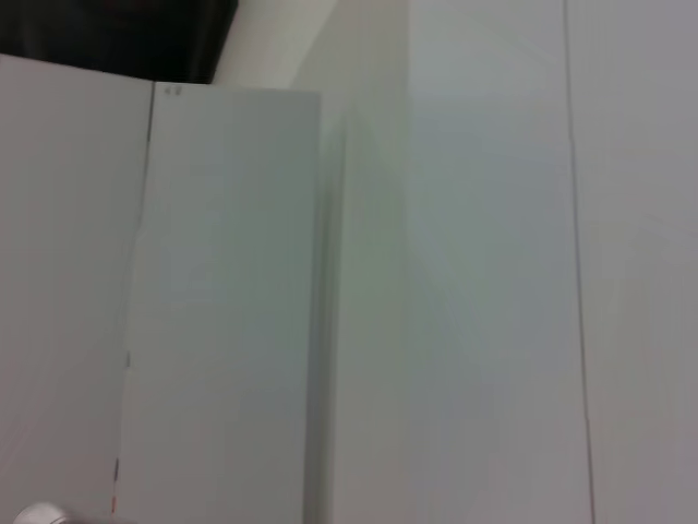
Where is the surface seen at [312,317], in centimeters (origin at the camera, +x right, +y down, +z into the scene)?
(-9.0, 10.8, 134.2)

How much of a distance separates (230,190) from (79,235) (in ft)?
1.021

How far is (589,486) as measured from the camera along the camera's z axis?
1.957 feet

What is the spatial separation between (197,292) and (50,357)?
302mm

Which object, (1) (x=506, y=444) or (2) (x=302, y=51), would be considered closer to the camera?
(1) (x=506, y=444)

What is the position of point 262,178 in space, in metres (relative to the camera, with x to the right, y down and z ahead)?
(-0.196, -0.178, 1.373)

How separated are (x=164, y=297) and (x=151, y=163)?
28.1 centimetres

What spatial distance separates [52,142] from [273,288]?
1.767 ft

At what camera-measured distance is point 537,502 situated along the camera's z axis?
65.5 centimetres

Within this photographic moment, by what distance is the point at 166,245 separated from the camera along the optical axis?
134.3 cm

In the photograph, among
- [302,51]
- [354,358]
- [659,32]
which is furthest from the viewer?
[302,51]

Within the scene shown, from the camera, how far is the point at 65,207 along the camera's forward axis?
1.337 meters

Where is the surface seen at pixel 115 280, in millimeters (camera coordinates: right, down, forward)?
(-482, 32, 1326)

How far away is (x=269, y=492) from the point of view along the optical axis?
1261 mm

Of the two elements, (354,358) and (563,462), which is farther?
(354,358)

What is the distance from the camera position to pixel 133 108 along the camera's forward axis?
138.9 cm

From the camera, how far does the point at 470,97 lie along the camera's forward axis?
84.2 cm

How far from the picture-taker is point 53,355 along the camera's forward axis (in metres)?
1.289

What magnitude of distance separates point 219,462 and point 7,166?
2.371 ft

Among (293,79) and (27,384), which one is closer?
(27,384)

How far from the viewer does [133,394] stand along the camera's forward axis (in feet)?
4.234

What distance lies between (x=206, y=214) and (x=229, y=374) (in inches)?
12.98

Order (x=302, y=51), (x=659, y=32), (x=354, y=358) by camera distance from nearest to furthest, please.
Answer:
(x=659, y=32), (x=354, y=358), (x=302, y=51)
